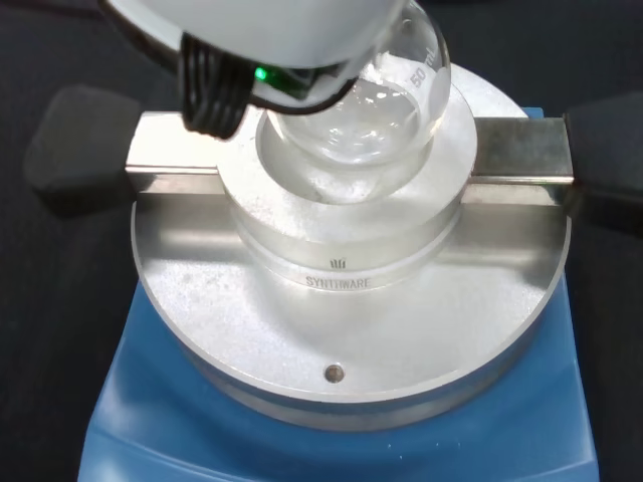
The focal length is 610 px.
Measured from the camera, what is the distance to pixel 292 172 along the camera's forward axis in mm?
184

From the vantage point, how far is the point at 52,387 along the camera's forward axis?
0.263 meters

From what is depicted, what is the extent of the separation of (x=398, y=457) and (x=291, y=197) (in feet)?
0.293

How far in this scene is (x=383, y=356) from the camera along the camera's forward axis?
0.180 meters

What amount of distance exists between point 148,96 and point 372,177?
0.220 meters

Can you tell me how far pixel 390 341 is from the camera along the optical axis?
7.19 inches

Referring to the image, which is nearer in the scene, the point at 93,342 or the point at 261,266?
the point at 261,266

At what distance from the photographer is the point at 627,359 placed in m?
0.266

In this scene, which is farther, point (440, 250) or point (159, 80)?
point (159, 80)

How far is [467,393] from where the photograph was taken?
0.637ft

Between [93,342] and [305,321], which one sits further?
[93,342]

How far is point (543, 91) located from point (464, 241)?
189mm

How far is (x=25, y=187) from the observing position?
12.58 inches

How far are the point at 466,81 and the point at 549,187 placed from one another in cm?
5.9

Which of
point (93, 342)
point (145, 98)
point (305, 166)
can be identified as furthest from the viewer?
point (145, 98)

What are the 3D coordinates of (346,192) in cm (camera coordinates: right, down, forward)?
(0.6, -1.5, 17.8)

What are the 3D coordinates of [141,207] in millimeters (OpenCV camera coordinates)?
(-62, -12, 210)

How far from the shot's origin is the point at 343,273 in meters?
0.185

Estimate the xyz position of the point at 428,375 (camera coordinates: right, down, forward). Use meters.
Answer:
(0.030, 0.038, 0.177)

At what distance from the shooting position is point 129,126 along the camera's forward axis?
199mm

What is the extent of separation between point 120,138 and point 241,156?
0.133 ft

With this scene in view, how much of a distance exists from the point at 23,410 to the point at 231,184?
0.493 feet

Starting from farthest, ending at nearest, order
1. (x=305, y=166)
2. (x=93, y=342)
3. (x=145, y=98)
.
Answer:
(x=145, y=98) > (x=93, y=342) > (x=305, y=166)
